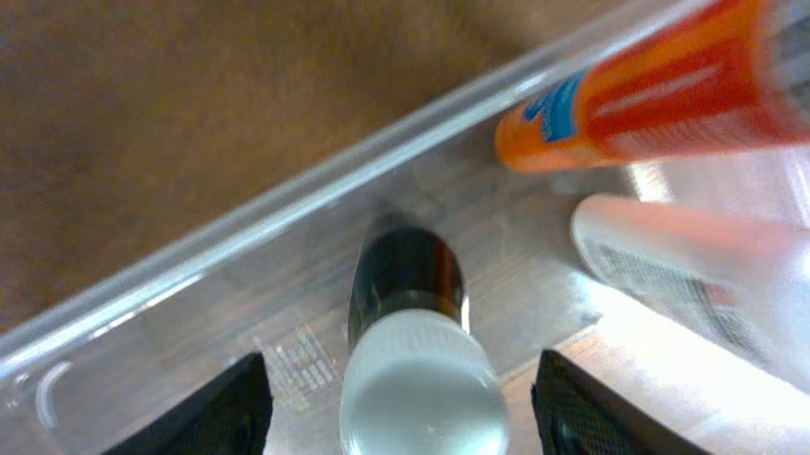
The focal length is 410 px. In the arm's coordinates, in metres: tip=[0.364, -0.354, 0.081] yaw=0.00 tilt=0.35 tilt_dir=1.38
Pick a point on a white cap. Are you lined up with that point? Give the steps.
White cap: pixel (423, 406)
Spot straight below the gripper: (402, 373)
Error right in the picture ~ 0.002 m
Error up in the picture ~ 0.002 m
Picture right, in the arm's axes = (cos(yaw), sin(yaw)) = (cos(0.00), sin(0.00)) = (1.000, 0.000)
Picture up, in the arm's axes = (-sin(yaw), cos(yaw)) = (0.000, 1.000)
Move = error right * picture right + error up * picture up = 0.002 * (1.000, 0.000) + 0.002 * (0.000, 1.000) = (0.002, 0.002) m
Target = tip + move = (0.364, -0.354) + (0.002, 0.002) = (0.366, -0.352) m
Length of the move = sqrt(0.002**2 + 0.002**2) = 0.003 m
Lined up (within 0.02 m)? 0.003 < 0.02, so yes
